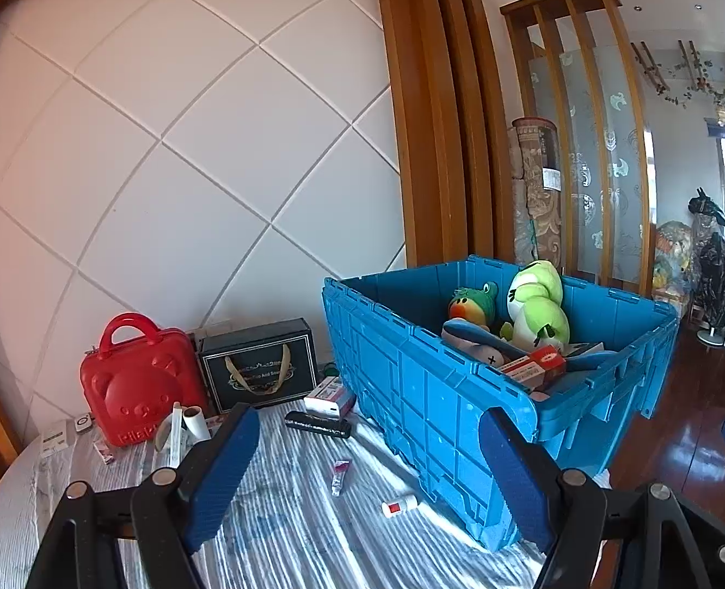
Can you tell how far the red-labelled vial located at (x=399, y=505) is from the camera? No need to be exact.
About 0.43 m.

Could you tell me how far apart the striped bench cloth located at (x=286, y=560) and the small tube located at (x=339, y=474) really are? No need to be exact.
About 0.19 m.

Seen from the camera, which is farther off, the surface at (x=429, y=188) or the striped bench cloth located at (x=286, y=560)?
The surface at (x=429, y=188).

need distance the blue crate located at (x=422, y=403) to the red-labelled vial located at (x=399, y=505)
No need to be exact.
About 0.21 m.

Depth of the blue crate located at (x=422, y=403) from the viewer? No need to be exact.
About 0.36 m.

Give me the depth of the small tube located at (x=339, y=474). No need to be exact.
About 0.53 m.

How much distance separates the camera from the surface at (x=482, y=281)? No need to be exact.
About 0.80 m.

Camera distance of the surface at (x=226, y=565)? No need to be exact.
About 0.34 m.

